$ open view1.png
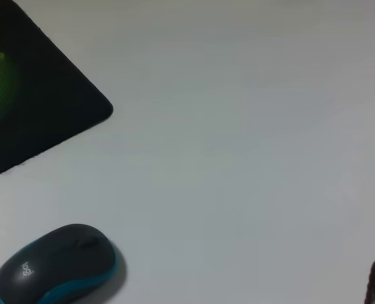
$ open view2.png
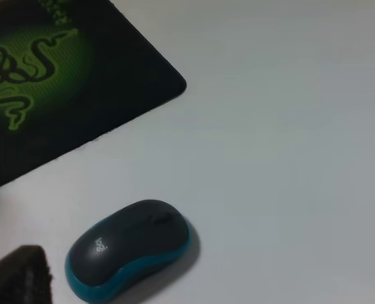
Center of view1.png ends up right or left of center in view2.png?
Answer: Right.
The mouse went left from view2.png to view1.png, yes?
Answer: Yes.
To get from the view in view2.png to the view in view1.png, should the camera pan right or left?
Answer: Right.
